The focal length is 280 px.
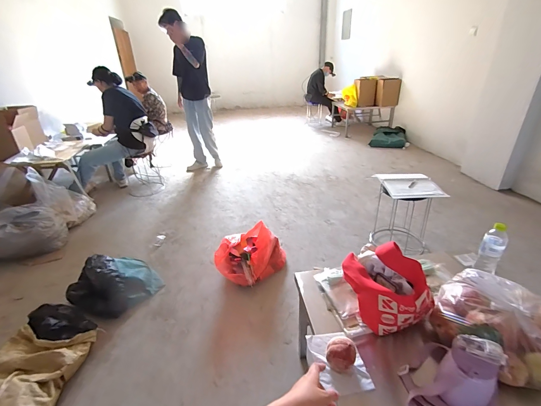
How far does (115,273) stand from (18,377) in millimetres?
550

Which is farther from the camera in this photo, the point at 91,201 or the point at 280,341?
the point at 91,201

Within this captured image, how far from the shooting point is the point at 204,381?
1.16 meters

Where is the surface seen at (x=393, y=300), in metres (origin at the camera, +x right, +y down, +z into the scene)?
(0.335, 0.264, 0.753)

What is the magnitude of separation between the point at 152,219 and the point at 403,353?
210.0 cm

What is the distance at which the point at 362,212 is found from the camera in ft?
7.39

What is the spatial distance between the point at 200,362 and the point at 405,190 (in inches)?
55.14

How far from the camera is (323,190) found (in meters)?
2.64

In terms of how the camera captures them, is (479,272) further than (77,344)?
No

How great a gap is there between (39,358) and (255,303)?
3.230ft

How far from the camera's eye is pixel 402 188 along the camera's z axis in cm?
161.5

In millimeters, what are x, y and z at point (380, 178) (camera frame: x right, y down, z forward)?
(713, -159, 1789)

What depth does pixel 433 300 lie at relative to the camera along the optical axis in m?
0.83

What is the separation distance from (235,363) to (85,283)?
1025 mm

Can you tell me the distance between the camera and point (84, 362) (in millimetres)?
1257

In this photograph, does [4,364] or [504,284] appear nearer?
[504,284]

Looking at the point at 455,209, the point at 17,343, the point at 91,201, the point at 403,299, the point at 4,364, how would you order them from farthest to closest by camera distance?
the point at 91,201
the point at 455,209
the point at 17,343
the point at 4,364
the point at 403,299

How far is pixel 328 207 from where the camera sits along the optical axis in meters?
2.40

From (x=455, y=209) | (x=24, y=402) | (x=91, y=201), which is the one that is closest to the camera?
(x=24, y=402)

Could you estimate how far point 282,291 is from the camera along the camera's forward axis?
155.3 cm

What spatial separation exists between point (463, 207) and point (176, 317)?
1.93 metres

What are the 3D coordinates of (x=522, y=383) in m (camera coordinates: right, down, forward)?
(0.585, 0.419, 0.641)

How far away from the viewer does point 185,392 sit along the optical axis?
1135mm
